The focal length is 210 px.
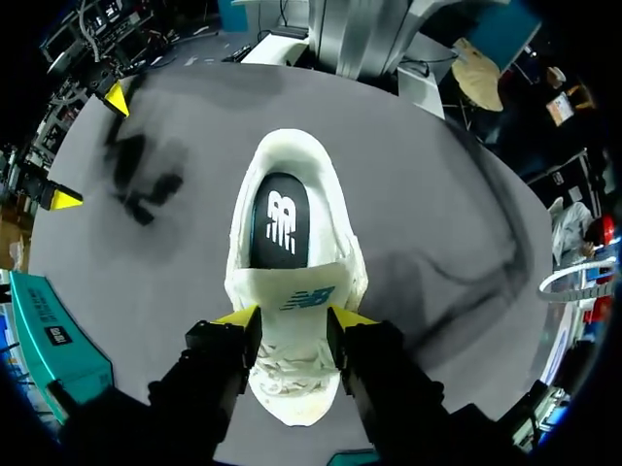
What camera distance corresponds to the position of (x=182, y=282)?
219mm

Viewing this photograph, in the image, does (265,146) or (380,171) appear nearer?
(265,146)

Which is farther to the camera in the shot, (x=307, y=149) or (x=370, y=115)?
(x=370, y=115)

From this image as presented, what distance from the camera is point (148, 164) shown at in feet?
0.81

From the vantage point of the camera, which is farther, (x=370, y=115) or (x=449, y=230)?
(x=370, y=115)

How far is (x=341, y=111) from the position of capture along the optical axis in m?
0.28

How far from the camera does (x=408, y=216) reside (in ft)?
0.82

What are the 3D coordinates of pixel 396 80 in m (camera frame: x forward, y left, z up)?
(0.597, -0.374, 0.613)

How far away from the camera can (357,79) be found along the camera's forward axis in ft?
1.74

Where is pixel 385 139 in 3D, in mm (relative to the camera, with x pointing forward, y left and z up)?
(271, -124, 140)

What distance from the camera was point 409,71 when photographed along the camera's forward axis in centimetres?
61.8

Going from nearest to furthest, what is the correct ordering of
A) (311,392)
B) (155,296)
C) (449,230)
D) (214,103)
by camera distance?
(311,392) < (155,296) < (449,230) < (214,103)

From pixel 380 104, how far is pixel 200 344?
0.39 metres

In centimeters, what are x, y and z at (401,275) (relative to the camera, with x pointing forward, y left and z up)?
(23.4, -12.4, -5.4)

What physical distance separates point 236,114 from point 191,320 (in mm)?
300

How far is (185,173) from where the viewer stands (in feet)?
0.81

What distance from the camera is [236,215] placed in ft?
0.52

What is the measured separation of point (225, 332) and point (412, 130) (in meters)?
0.36

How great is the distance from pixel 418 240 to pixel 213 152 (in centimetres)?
30.5

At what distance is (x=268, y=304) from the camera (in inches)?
4.92

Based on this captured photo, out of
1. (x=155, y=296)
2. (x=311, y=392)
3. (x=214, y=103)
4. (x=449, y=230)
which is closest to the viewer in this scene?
(x=311, y=392)

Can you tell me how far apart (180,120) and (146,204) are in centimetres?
15.2

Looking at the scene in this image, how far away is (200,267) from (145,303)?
0.361 ft
